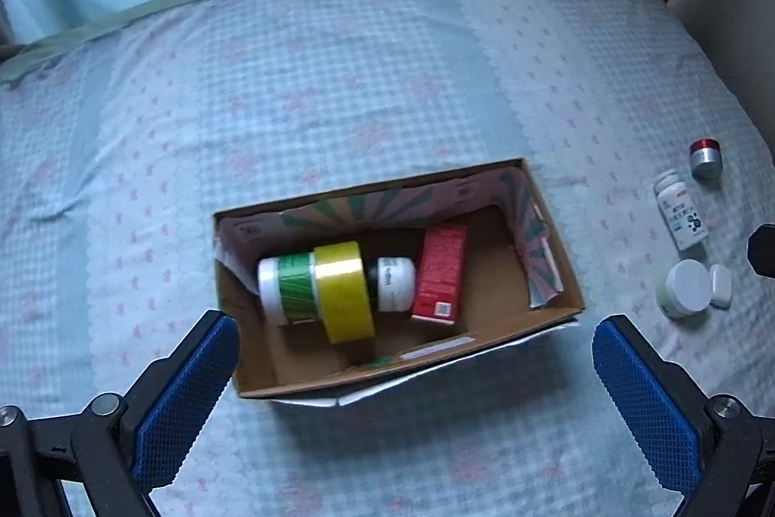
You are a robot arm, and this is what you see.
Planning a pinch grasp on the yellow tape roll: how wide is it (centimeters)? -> 4.2 cm
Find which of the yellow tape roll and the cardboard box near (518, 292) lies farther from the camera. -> the cardboard box
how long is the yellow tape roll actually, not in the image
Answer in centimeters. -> 8.6 cm
